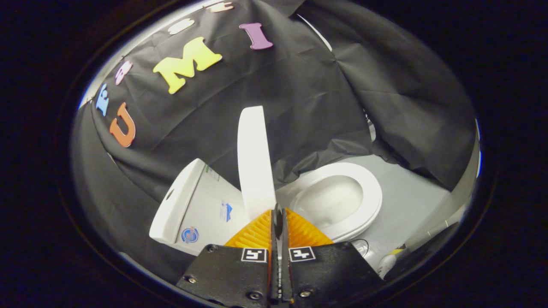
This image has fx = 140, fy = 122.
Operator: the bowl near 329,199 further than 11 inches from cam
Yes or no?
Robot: Yes
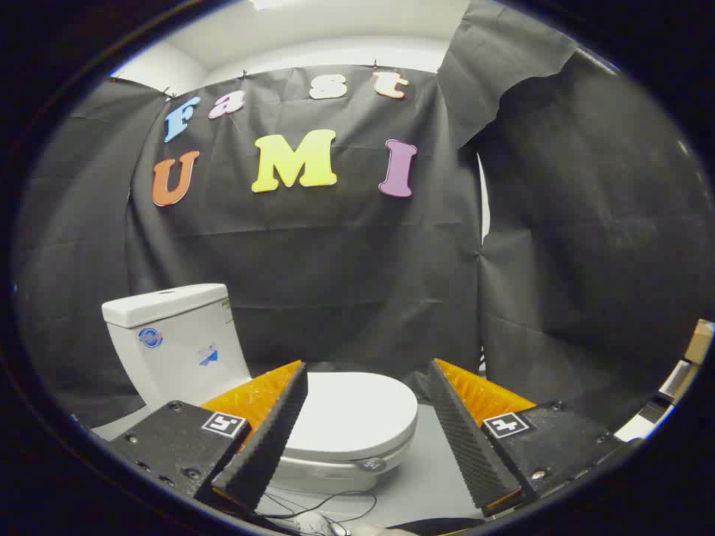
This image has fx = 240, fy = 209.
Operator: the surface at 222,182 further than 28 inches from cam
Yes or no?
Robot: Yes
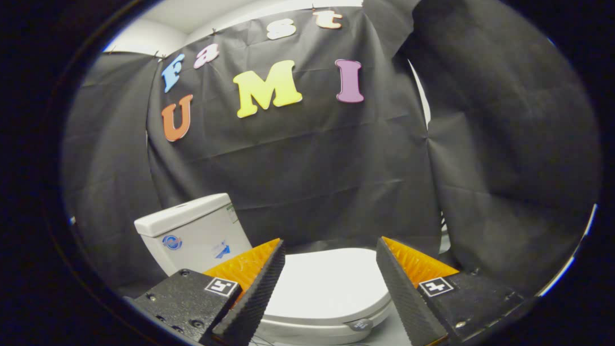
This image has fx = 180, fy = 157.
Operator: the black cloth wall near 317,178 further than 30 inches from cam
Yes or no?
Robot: Yes
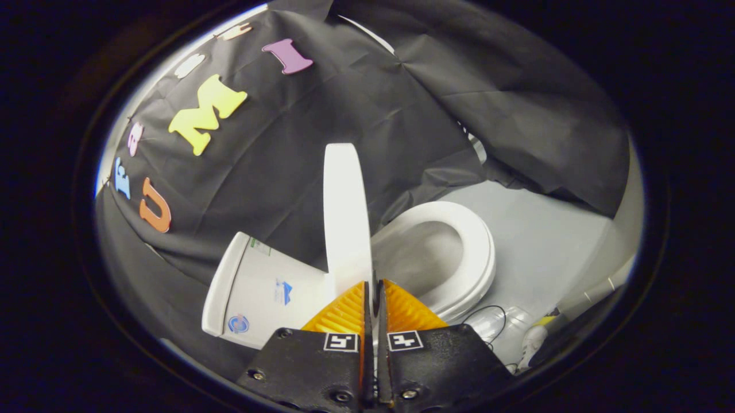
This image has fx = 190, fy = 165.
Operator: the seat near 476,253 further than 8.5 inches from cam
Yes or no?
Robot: Yes
